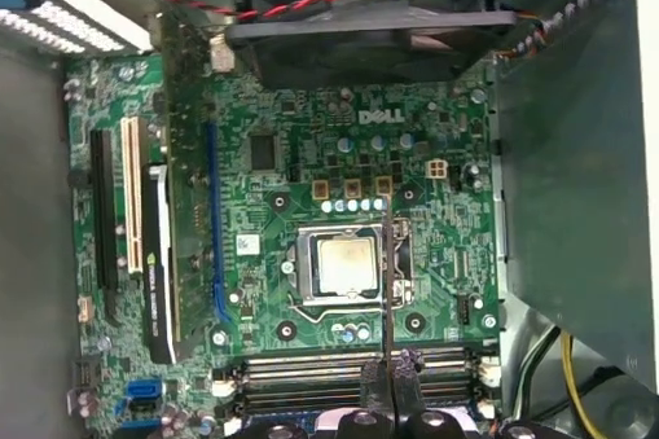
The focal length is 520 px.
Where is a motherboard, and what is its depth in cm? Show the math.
Location: (253, 220)
Edges: (75, 246), (493, 243)
Size in pixels = √((493 - 75)² + (246 - 243)²) = 418 px
Actual size ≈ 24.4 cm
Depth = focal length · actual size / size in pixels = 520 · 24.4 / 418 = 30.4 cm
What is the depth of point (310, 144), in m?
0.300
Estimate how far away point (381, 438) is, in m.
0.106
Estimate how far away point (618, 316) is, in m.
0.182
